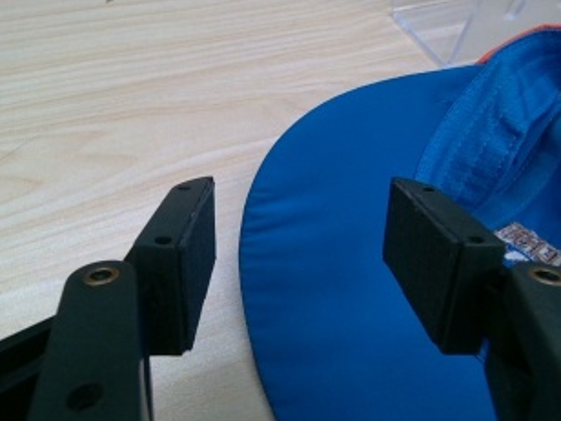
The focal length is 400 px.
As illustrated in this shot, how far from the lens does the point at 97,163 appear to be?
0.587 feet

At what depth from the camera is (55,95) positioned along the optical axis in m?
0.202

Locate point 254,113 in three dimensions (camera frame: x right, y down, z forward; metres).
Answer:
(-0.014, -0.050, 0.203)

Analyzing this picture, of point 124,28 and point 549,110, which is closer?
point 549,110

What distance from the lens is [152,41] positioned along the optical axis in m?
0.231

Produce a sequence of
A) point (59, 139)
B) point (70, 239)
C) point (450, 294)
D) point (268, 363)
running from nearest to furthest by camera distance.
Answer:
1. point (450, 294)
2. point (268, 363)
3. point (70, 239)
4. point (59, 139)

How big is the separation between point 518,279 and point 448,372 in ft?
0.261

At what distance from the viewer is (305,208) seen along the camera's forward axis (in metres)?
0.146

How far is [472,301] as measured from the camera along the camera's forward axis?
0.078m

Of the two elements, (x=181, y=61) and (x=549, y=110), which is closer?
(x=549, y=110)

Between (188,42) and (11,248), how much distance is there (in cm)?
14.8

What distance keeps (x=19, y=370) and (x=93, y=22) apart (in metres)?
0.235

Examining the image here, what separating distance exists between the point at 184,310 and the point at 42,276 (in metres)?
0.101

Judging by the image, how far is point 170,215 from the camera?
0.085 metres

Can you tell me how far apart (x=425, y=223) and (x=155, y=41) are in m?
0.206

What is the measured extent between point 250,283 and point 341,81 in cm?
13.5

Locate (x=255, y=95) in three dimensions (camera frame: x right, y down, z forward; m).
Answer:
(-0.013, -0.061, 0.210)

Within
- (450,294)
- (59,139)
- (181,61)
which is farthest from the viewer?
(181,61)

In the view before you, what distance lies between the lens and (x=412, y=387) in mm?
132

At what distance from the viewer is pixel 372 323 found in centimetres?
14.2

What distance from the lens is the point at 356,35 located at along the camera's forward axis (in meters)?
0.246

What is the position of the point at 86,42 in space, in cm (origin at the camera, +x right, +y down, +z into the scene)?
(-11.3, -9.7, 22.7)

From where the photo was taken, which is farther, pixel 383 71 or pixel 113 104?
pixel 383 71
